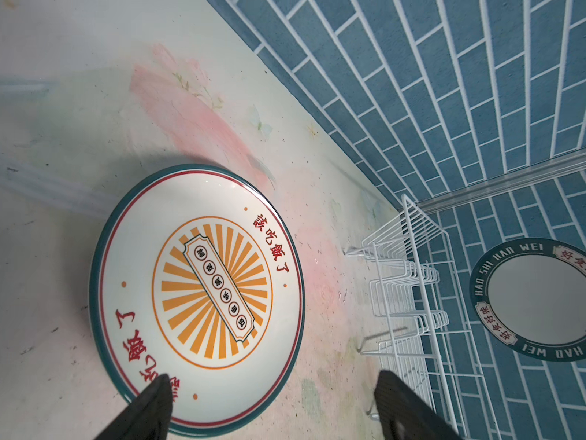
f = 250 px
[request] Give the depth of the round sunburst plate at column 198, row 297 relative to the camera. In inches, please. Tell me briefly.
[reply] Depth: 7.8 in.
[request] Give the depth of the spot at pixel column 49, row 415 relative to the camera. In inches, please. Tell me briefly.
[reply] Depth: 4.5 in.
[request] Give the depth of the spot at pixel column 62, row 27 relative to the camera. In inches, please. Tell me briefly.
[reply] Depth: 7.1 in.
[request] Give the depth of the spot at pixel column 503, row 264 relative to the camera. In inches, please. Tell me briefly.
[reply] Depth: 18.3 in.
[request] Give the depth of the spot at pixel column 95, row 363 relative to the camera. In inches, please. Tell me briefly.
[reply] Depth: 5.4 in.
